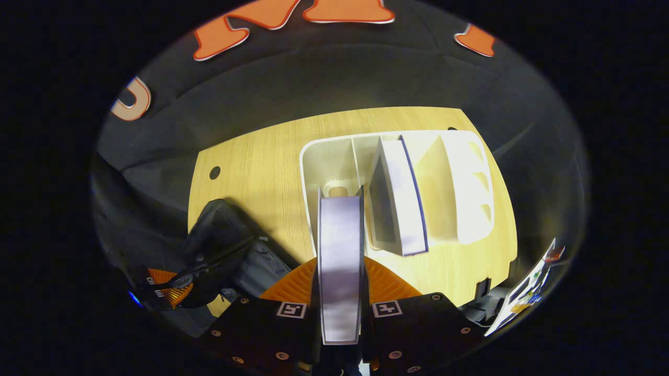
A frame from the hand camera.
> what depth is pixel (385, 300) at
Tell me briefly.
That's 7 centimeters.
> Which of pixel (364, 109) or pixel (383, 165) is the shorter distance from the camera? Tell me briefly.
Pixel (383, 165), I think.
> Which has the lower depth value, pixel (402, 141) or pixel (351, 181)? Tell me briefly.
I'd say pixel (402, 141).
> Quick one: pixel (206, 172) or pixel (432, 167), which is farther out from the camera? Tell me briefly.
Pixel (206, 172), it's more distant.
